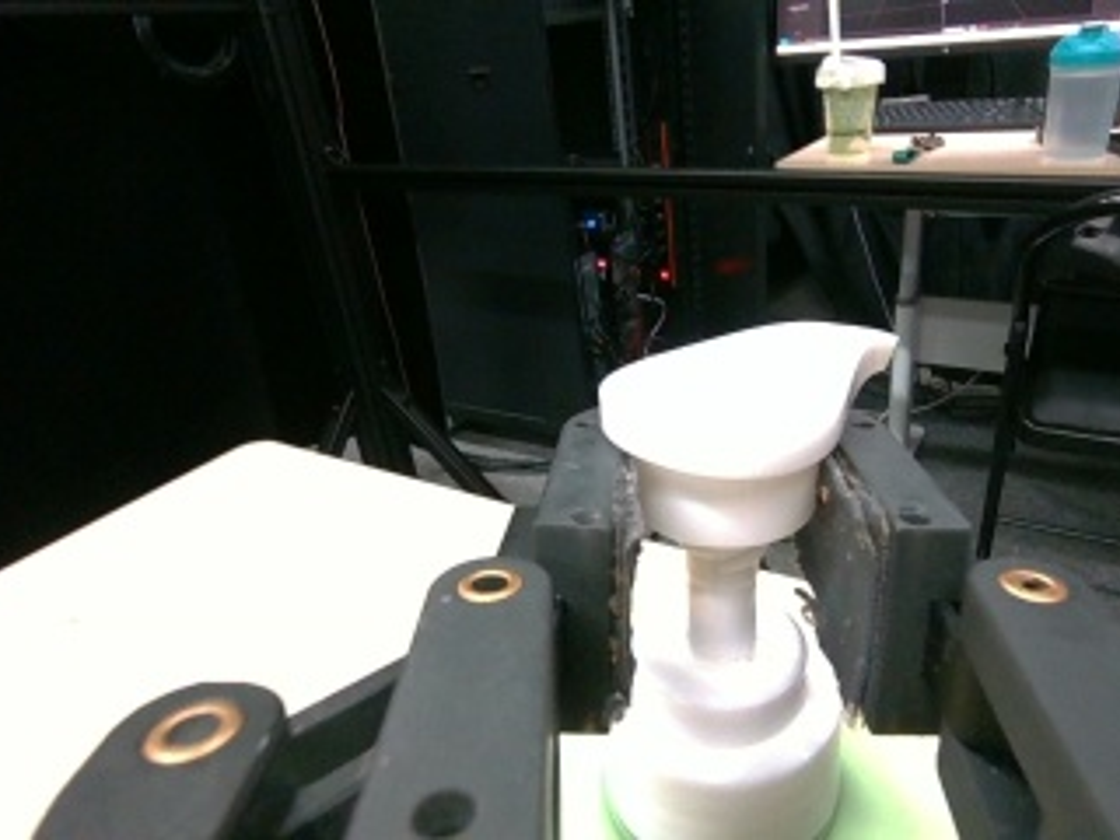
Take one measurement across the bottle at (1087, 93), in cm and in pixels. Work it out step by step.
Actual size ≈ 8.2 cm
Edges: (1048, 90), (1117, 96)
Size in the image = √((1117 - 1048)² + (96 - 90)²) = 69 px
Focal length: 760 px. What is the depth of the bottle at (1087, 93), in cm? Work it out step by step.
Depth = focal length × actual size / size in the image = 760 × 8.2 / 69 = 90.3 cm
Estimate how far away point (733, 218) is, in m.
1.675
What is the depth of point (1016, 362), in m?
1.078
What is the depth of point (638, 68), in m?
1.962
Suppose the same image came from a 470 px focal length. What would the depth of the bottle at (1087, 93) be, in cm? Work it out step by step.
Depth = focal length × actual size / size in the image = 470 × 8.2 / 69 = 55.9 cm
